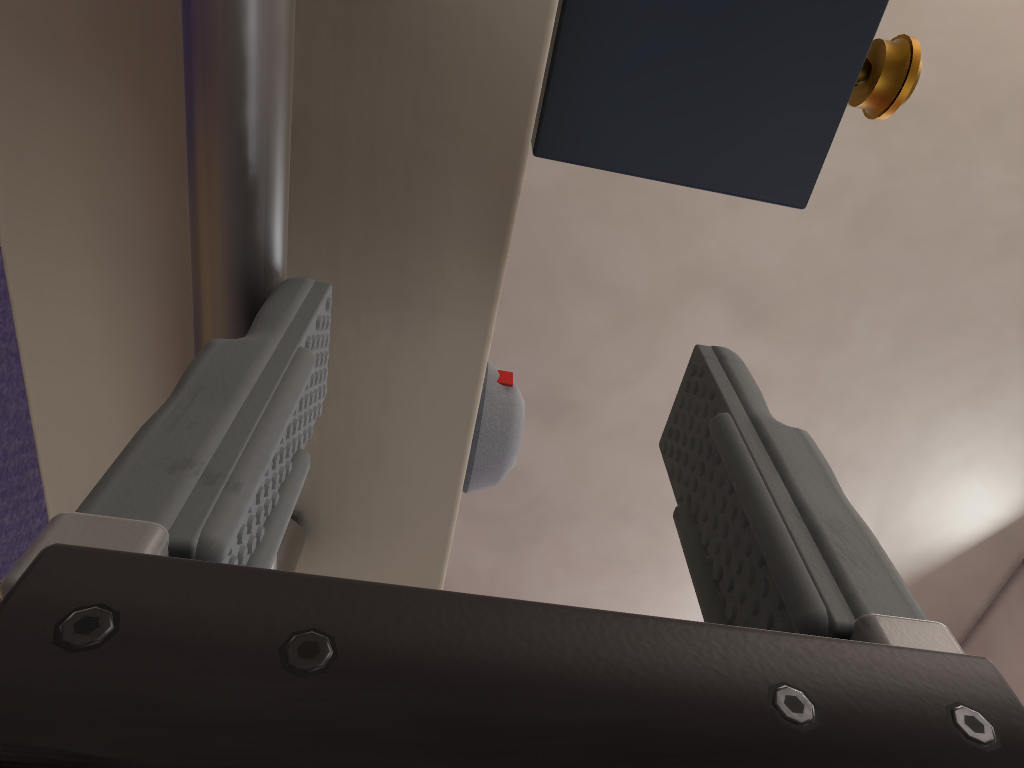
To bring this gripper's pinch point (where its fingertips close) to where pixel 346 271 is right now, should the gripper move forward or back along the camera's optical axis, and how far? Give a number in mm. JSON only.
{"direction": "forward", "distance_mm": 29}

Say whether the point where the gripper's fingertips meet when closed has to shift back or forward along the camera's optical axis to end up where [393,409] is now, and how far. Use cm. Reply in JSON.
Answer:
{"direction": "forward", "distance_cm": 4.9}

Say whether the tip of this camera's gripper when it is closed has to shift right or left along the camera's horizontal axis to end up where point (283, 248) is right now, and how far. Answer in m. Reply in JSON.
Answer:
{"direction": "left", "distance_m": 0.044}

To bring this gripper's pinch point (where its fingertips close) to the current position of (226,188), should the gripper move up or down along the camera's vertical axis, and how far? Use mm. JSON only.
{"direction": "up", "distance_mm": 31}

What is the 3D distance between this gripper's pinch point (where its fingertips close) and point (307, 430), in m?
0.04

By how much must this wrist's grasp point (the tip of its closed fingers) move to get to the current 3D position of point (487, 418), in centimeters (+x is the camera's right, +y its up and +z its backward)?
(-3.9, -6.0, -98.5)

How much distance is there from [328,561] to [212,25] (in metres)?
0.17

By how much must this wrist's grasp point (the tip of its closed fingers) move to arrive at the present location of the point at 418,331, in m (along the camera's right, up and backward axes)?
(-0.025, 0.011, -0.037)

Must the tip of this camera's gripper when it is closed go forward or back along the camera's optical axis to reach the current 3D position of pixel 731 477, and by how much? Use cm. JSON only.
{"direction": "back", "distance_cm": 3.8}

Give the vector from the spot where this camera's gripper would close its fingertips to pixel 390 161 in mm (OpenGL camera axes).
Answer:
(-28, 51, -15)

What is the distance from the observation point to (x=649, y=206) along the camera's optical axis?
6.484 feet

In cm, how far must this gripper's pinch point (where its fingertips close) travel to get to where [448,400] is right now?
5.1

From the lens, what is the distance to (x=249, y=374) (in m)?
0.11

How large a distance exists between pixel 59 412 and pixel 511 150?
0.498ft

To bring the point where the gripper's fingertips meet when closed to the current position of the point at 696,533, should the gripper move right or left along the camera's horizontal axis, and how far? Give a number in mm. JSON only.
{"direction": "right", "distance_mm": 36}

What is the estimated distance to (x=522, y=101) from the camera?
0.530 feet

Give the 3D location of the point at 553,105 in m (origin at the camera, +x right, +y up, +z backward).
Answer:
(0.018, 0.120, -0.300)

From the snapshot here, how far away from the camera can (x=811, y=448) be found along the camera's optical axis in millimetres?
120

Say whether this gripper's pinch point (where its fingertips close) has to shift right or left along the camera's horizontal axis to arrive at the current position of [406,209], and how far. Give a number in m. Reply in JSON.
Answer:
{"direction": "left", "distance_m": 0.025}

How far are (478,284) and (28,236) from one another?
115 millimetres
